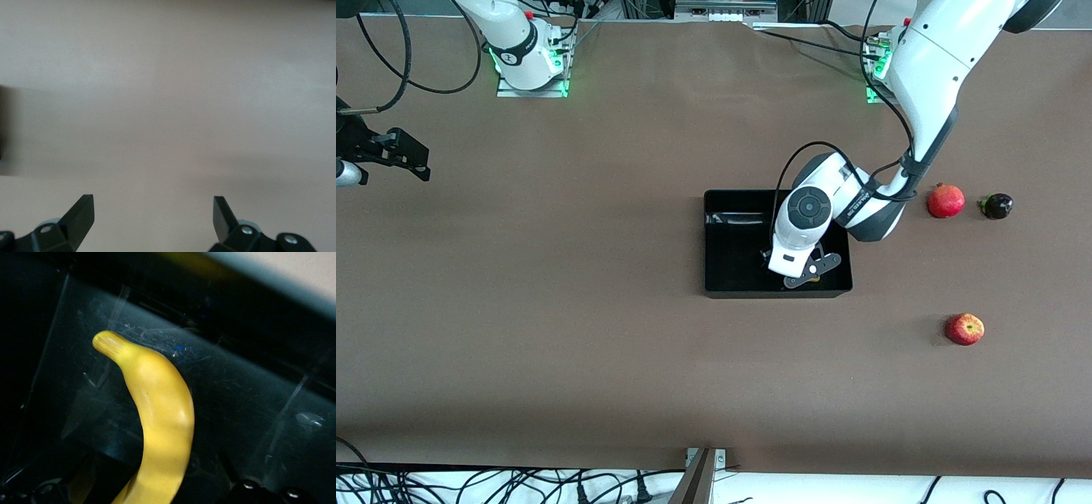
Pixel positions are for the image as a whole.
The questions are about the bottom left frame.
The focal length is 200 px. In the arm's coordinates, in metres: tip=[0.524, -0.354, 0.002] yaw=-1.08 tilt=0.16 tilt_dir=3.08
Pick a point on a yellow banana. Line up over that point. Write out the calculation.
Yellow banana: at (163, 420)
Going straight down, the gripper lands at: (156, 457)
Error right in the image ≈ 0.009 m
Error up in the image ≈ 0.042 m
Image right, in the arm's axes = (cos(yaw), sin(yaw)) = (cos(-1.08), sin(-1.08)) = (0.471, -0.882)
Image up, in the arm's axes = (-sin(yaw), cos(yaw)) = (0.882, 0.471)
Move = error right × image right + error up × image up = 0.009 × (0.471, -0.882) + 0.042 × (0.882, 0.471) = (0.041, 0.012) m
Target = tip + move = (0.524, -0.354) + (0.041, 0.012) = (0.565, -0.342) m
Distance to move = √(0.041² + 0.012²) = 0.043 m
Lined up already (within 0.02 m)? 0.043 ≥ 0.02, so no
